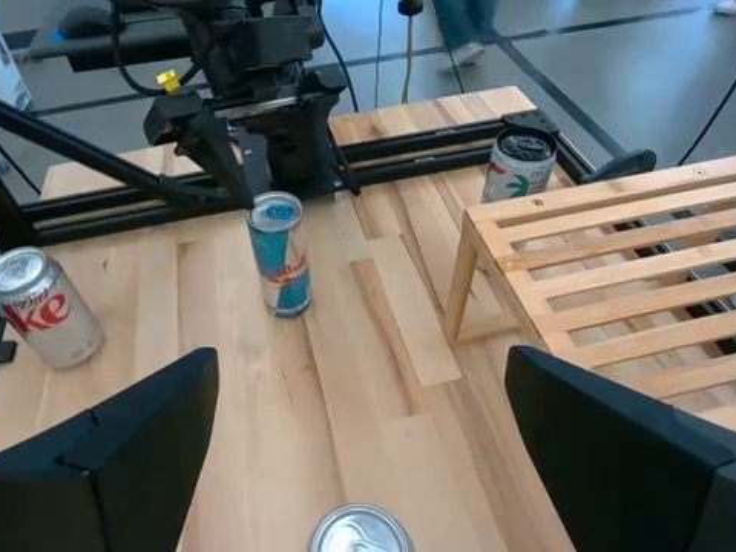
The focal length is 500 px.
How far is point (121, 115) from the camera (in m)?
2.509
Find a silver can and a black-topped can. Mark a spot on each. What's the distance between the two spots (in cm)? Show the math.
Silver can: pixel (34, 293), depth ~ 44.0 cm
Black-topped can: pixel (525, 151), depth ~ 46.0 cm
Gap in the image plane ~ 46.3 cm
Depth gap = 46.0 - 44.0 = 2.0 cm
Total distance = sqrt(gap in the image plane**2 + depth gap**2) = sqrt(46.3**2 + 2.0**2) = 46.3 cm
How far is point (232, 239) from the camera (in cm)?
62.8
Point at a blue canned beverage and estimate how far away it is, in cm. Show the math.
Position in the image: (275, 215)
Opposite edges: (255, 257), (305, 251)
Span in the image = sqrt((305 - 255)**2 + (257 - 251)**2) = 50 px
True span ~ 4.8 cm
Distance from the camera = focal length * true span / span in the image = 500 * 4.8 / 50 = 48.0 cm
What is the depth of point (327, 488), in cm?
41.9
